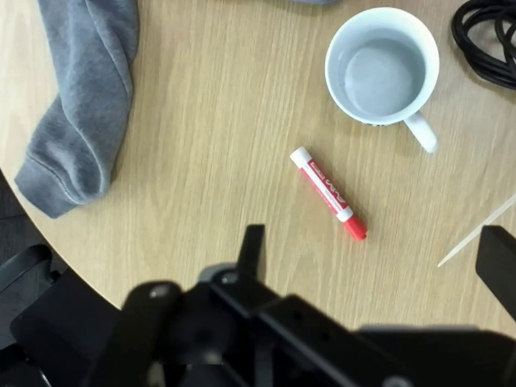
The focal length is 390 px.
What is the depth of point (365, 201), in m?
0.435
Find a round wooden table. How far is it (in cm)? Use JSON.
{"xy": [218, 135], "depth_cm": 46.0}
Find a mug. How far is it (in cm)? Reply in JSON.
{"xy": [380, 67], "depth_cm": 40.3}
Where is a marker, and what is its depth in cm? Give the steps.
Pixel: (328, 194)
Endpoints: (295, 150), (364, 238)
Apparent span = √((364 - 295)² + (238 - 150)²) = 112 px
Actual span ≈ 12.1 cm
Distance = focal length · actual span / apparent span = 390 · 12.1 / 112 = 42.1 cm
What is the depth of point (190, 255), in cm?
49.3
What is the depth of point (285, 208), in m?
0.457
